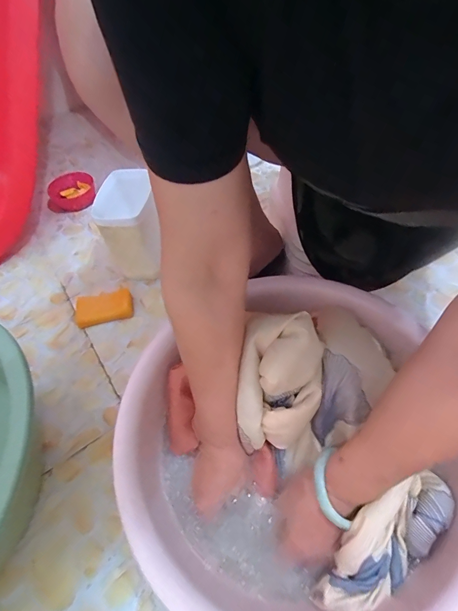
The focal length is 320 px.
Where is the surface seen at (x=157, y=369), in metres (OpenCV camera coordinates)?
(-0.090, 0.080, 0.404)

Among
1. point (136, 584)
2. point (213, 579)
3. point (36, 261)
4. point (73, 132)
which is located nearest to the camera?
point (213, 579)

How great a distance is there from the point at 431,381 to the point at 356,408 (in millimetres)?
125

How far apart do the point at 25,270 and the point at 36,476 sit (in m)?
0.445

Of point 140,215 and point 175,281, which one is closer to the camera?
point 175,281

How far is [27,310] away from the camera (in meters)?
0.649

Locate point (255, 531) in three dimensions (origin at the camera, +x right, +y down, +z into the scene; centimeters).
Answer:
(3.0, 25.3, 36.1)

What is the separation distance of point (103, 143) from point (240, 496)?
1.067 metres

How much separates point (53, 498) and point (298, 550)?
1.094 feet

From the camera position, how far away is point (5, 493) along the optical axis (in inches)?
12.62

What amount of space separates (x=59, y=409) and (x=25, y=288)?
30.3cm

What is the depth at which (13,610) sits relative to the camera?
0.379m

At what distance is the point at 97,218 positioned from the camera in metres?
0.572

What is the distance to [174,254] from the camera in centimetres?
28.6

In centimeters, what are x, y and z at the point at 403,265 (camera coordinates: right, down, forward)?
(24.3, -5.6, 45.1)

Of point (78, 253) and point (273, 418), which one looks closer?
point (273, 418)

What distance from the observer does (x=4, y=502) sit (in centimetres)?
31.7

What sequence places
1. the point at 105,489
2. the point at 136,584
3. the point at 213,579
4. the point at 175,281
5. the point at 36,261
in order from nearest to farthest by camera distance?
the point at 175,281 → the point at 213,579 → the point at 136,584 → the point at 105,489 → the point at 36,261

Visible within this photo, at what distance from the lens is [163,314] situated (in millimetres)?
629

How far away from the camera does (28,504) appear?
0.444 meters

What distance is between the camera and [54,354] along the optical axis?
0.585 metres

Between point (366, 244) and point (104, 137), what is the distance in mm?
944

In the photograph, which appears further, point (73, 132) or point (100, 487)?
point (73, 132)
